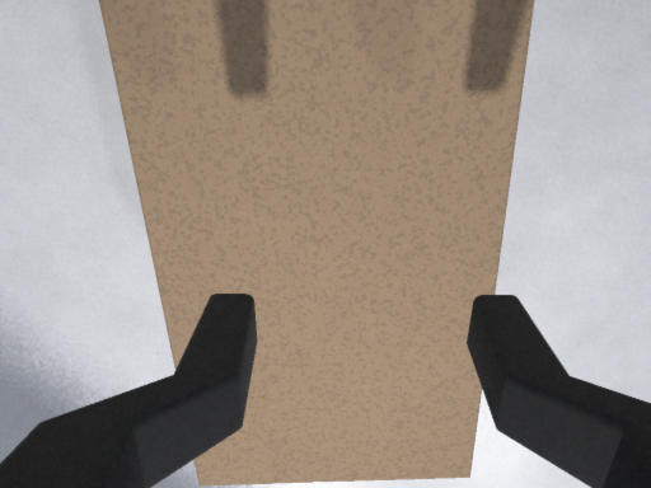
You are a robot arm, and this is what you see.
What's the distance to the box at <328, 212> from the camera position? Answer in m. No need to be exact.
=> 0.14
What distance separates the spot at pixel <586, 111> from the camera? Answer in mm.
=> 199
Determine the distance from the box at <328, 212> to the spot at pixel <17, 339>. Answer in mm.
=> 179
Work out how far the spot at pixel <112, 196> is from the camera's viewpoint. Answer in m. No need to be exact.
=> 0.21
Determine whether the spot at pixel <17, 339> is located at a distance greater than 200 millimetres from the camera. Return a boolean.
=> True
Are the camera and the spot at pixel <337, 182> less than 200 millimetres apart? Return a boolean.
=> True
